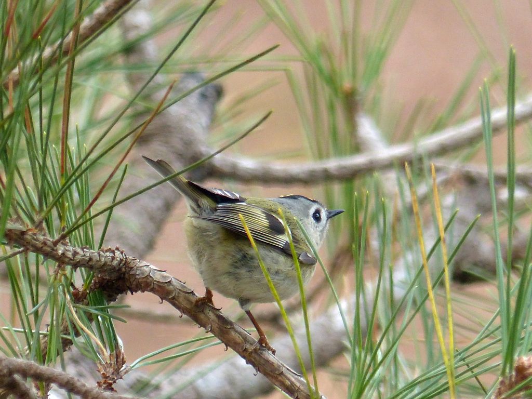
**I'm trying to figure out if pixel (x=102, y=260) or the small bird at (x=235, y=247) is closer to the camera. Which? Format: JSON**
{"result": "pixel (x=102, y=260)"}

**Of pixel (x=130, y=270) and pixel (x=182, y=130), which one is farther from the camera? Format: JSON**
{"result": "pixel (x=182, y=130)"}

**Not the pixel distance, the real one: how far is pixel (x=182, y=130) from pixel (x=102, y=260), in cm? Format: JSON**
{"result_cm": 18.4}

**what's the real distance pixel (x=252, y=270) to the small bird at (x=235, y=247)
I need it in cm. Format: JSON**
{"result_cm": 1.2}

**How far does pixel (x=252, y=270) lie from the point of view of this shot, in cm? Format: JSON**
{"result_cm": 32.7}

